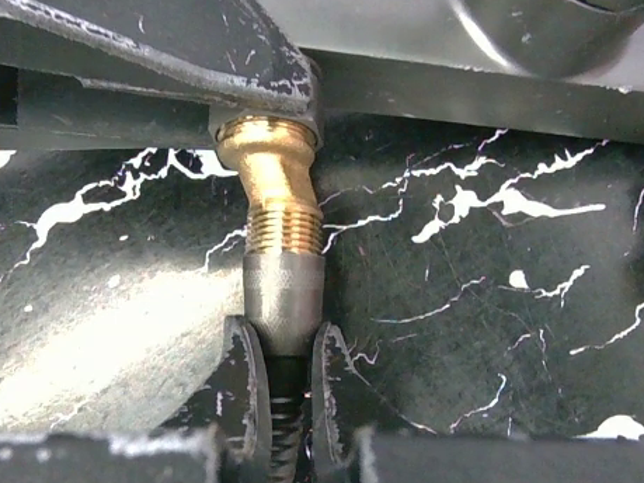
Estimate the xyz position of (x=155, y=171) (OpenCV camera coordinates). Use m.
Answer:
(-0.058, -0.024, 0.190)

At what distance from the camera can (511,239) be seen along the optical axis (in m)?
0.18

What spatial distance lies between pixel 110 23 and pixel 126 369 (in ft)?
0.36

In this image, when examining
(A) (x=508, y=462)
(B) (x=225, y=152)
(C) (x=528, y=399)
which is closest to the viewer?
(A) (x=508, y=462)

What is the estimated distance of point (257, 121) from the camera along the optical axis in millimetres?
133

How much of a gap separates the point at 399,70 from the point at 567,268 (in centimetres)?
8.7

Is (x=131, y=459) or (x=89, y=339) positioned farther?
(x=89, y=339)

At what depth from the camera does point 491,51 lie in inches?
5.76

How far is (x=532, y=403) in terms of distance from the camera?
171mm

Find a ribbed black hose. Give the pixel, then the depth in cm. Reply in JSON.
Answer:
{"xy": [285, 398], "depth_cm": 12.9}

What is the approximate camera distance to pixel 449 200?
0.19 metres

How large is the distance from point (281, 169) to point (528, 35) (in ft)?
0.22

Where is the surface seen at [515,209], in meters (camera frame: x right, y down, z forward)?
(0.065, -0.010, 0.186)

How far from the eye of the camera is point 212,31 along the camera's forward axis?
0.12 m

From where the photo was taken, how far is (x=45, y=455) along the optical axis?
32 mm

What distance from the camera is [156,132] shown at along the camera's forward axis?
0.482 ft

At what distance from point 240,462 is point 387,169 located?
0.14 meters
